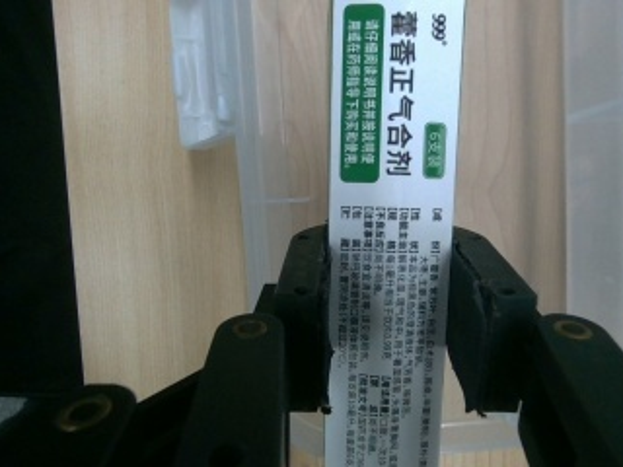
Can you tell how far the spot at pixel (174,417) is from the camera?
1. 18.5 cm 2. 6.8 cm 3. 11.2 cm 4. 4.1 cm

2

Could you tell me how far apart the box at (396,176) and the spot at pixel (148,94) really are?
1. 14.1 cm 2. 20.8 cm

2

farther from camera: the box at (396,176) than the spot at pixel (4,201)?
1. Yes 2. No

2

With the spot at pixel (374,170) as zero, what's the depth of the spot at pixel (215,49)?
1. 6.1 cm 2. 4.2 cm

1

